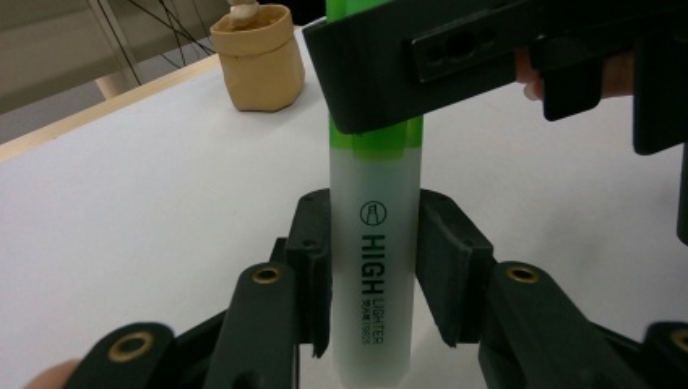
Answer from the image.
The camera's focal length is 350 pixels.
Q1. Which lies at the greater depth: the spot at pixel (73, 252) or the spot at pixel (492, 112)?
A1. the spot at pixel (492, 112)

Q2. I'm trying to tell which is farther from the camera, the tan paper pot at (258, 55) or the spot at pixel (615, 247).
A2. the tan paper pot at (258, 55)

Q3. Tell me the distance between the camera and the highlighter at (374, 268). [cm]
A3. 8.6 cm

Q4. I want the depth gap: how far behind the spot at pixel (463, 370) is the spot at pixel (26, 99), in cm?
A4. 110.9 cm

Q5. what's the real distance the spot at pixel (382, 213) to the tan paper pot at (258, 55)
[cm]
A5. 26.1 cm

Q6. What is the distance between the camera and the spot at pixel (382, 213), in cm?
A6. 8.5 cm

